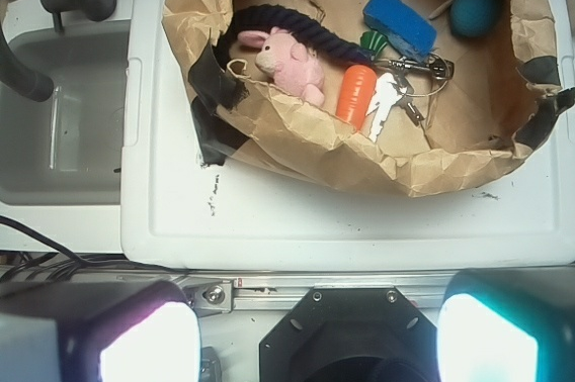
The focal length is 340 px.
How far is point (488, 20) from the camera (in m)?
0.264
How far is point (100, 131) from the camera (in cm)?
31.2
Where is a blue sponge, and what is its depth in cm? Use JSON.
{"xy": [400, 20], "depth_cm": 27.9}
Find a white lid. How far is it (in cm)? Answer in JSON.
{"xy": [344, 219], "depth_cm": 28.4}
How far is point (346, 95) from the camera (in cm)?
27.9
